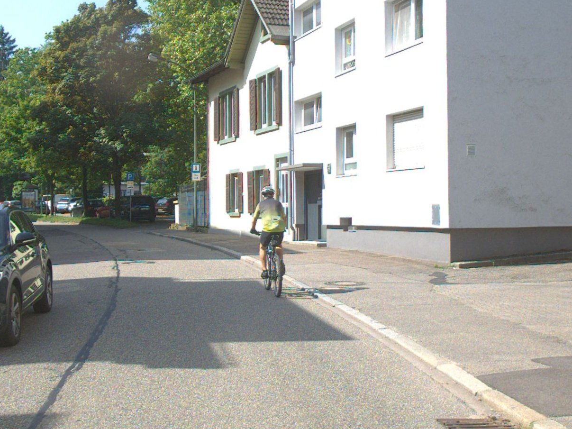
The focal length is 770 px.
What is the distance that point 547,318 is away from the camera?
10006 millimetres

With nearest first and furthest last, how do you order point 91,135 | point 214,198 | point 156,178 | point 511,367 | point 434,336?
point 511,367 < point 434,336 < point 214,198 < point 91,135 < point 156,178

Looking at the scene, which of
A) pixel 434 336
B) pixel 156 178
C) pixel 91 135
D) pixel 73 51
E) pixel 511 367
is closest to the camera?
pixel 511 367

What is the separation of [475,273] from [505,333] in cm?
741

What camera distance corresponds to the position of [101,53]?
43087mm

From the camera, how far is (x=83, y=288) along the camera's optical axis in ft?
45.6

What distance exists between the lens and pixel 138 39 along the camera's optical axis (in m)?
46.7

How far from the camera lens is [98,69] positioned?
48.2 m

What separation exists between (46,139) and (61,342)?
41.1 meters

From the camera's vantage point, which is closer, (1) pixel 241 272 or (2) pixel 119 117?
(1) pixel 241 272

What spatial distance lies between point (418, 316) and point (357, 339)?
5.59 feet

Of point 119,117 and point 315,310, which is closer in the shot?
point 315,310

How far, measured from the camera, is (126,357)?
7.64 m

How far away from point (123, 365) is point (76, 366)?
444 mm

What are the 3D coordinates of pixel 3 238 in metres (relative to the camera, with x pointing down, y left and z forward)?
(0.31, 3.89, 10.40)

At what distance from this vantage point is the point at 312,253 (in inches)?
819

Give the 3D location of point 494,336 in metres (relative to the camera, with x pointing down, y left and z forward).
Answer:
(1.29, -2.31, 8.63)

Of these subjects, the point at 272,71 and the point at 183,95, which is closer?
the point at 272,71

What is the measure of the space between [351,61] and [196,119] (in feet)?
94.1

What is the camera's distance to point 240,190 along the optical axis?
3074 centimetres

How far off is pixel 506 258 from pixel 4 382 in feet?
43.5

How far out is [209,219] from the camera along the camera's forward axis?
113ft

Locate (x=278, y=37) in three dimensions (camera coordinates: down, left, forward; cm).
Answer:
(-559, 26, 2531)
